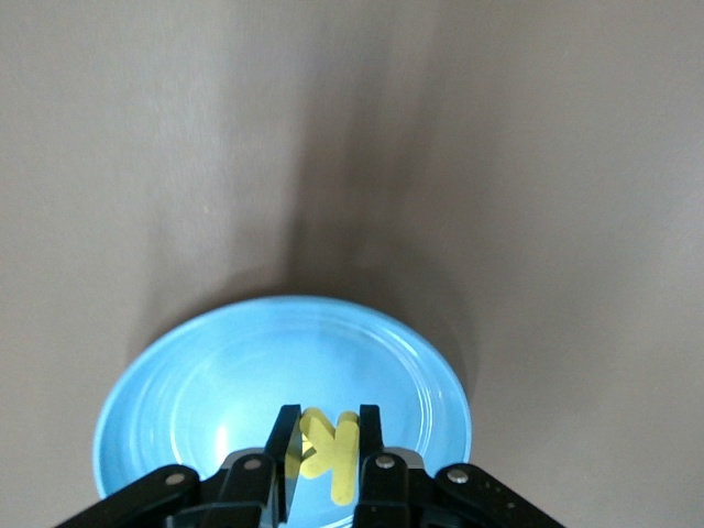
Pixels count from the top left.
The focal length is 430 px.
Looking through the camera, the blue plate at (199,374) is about 0.220 meters away.
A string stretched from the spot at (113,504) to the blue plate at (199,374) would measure 0.123 meters.
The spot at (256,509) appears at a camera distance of 0.091 meters.
